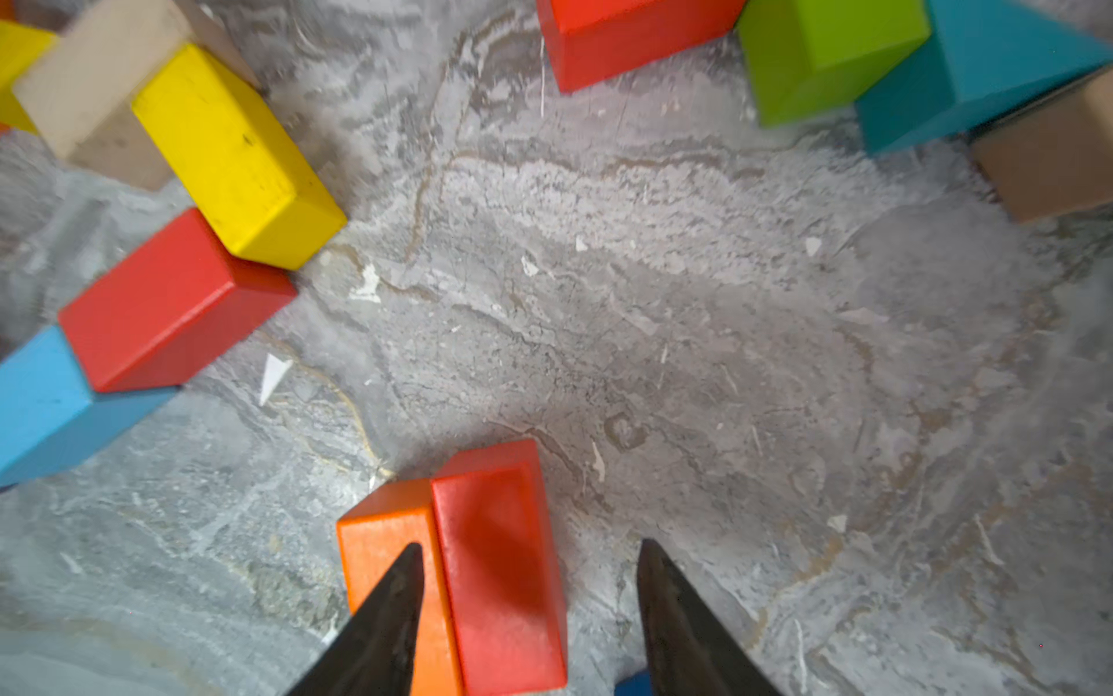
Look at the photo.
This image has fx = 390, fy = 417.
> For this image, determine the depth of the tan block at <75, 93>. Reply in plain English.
From the lens, the tan block at <75, 93> is about 4.8 inches away.
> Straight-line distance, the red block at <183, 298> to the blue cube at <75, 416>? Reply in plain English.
From the red block at <183, 298> to the blue cube at <75, 416> it is 2.2 inches.
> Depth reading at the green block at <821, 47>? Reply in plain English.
The distance from the camera to the green block at <821, 47> is 4.0 inches.
